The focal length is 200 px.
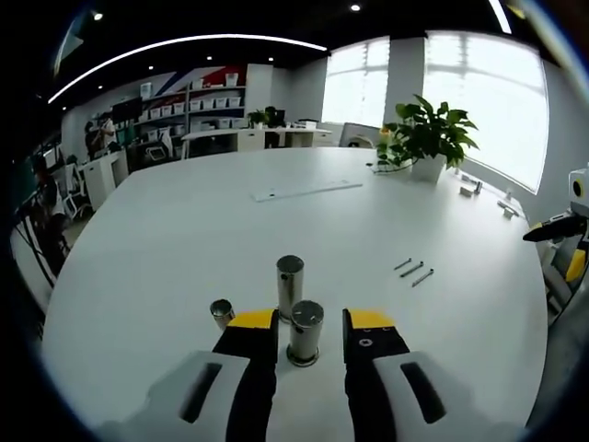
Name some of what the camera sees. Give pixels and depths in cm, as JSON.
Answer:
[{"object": "upright metal pins", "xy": [290, 281], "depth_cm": 13.2}]

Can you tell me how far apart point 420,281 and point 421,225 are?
0.572ft

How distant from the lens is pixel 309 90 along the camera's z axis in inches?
156.56

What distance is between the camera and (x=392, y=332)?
0.075 meters

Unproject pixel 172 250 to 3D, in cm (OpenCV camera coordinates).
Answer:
(-18.7, 3.6, 22.2)

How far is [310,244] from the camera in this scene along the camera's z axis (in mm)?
267

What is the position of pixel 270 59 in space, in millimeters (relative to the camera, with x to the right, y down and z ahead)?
(-972, -4354, 3674)

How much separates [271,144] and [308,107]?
60.57 inches

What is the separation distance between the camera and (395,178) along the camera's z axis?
0.645 metres

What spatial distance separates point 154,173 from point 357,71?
372.7cm

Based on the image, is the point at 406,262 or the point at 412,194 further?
the point at 412,194

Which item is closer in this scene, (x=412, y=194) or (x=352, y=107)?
(x=412, y=194)

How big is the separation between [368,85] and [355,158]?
2.866 m

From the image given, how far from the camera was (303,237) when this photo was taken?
0.281 meters

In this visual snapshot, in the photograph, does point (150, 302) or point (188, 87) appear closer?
point (150, 302)

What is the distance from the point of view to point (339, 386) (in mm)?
109

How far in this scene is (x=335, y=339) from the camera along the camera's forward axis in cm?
14.8

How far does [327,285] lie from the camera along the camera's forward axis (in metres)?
0.203
